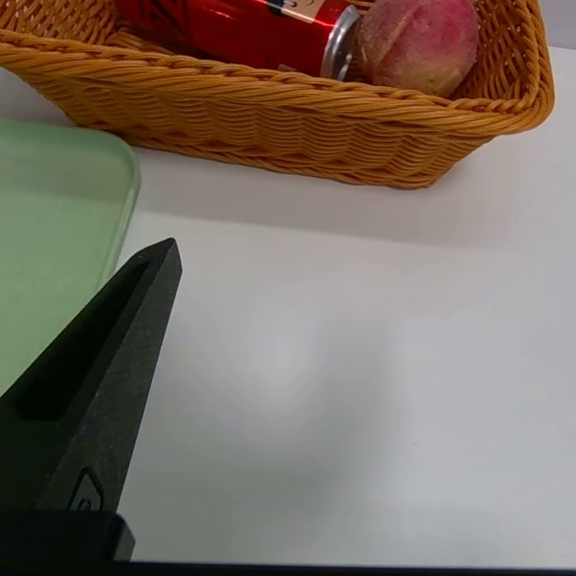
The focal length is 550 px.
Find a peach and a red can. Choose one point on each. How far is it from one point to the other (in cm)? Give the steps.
Peach: pixel (421, 32), depth ≈ 29.8 cm
Red can: pixel (233, 17), depth ≈ 32.4 cm
Difference across the image ≈ 11.0 cm
Depth difference = 32.4 - 29.8 = 2.6 cm
Total distance = √(difference across the image² + depth difference²) = √(11.0² + 2.6²) = 11.3 cm
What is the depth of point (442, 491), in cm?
24.3
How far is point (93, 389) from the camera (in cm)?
8.0
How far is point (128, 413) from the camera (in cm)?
9.3
